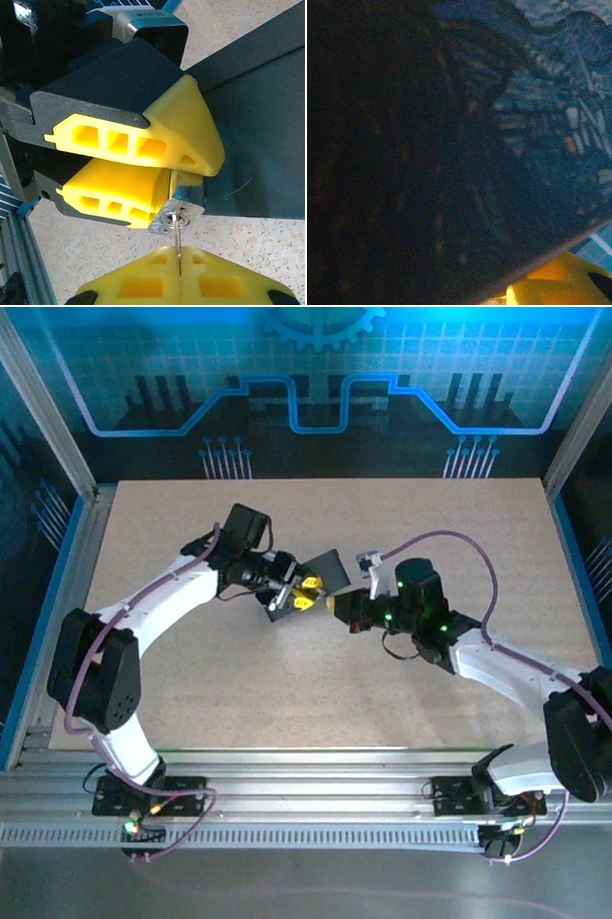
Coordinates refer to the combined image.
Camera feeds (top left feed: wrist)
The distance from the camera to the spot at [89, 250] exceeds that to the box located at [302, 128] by 325 mm.
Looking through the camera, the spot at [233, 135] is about 117 mm away.
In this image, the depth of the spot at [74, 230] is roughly 473 mm.
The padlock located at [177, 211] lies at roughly 103 mm from the camera.
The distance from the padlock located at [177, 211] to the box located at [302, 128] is 54 mm.
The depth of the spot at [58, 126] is 98 mm.
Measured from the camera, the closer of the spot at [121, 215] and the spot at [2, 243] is the spot at [121, 215].
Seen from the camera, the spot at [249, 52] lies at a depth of 106 mm.
